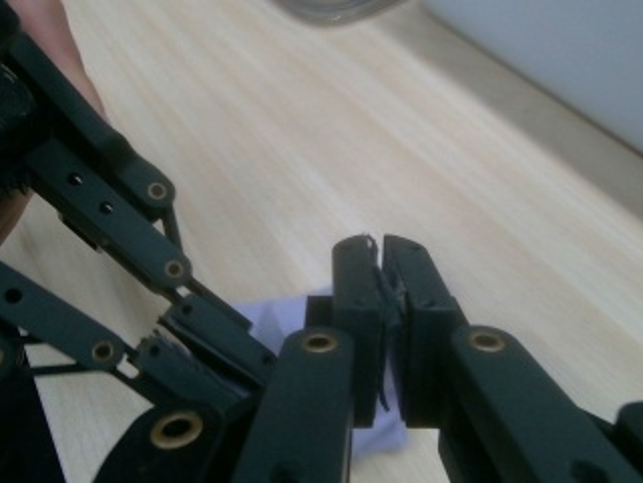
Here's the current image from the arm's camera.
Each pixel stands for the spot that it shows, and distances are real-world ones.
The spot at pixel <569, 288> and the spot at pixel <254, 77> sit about 0.195 metres from each other.
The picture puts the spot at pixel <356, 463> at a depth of 0.143 metres.
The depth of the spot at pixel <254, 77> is 0.251 metres.
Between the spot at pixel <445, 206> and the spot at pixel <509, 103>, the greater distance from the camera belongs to the spot at pixel <509, 103>.
